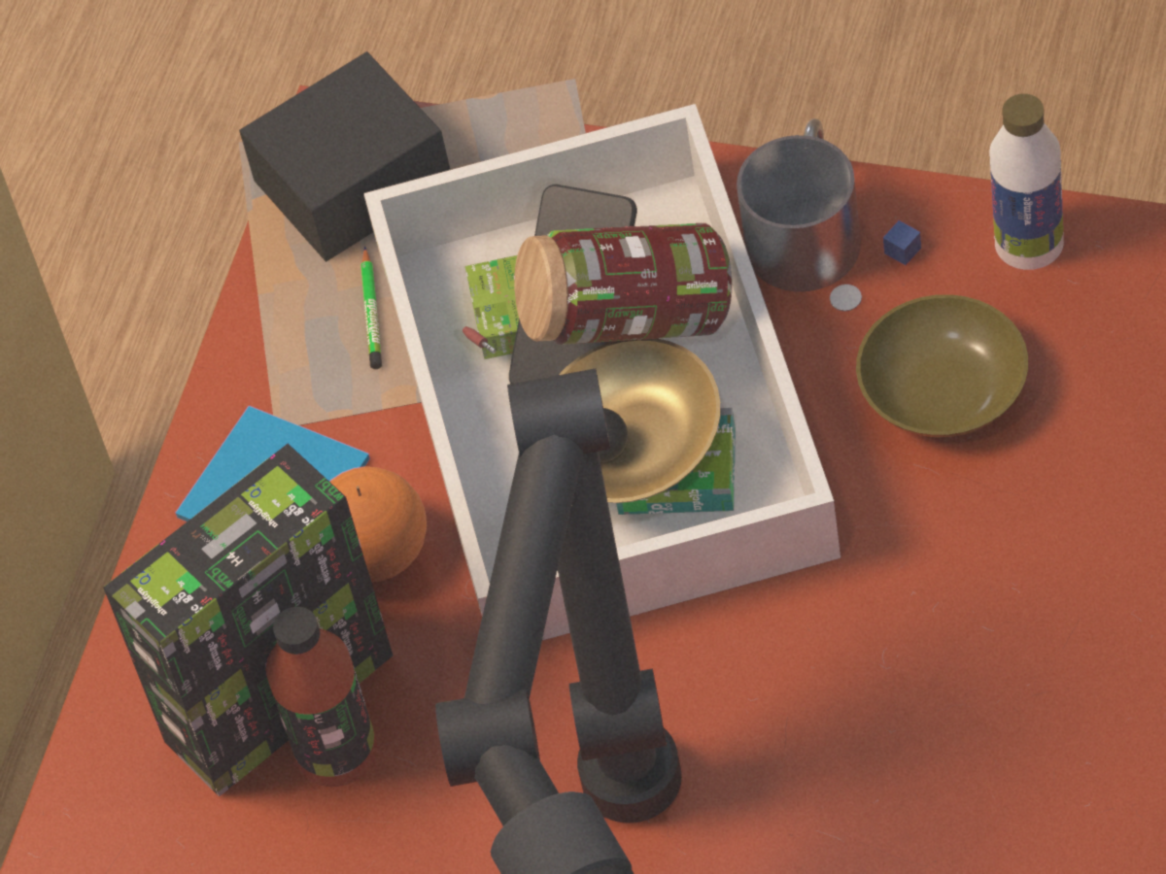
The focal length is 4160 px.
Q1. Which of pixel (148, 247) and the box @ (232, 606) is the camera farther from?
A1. Pixel (148, 247)

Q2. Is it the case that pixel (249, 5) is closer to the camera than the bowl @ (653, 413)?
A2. No

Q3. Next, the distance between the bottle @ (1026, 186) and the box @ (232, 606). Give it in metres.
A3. 0.68 meters

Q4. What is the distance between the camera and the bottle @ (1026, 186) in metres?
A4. 3.04 meters

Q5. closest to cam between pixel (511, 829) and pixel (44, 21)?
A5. Pixel (511, 829)

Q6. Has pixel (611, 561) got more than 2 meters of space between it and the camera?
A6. Yes

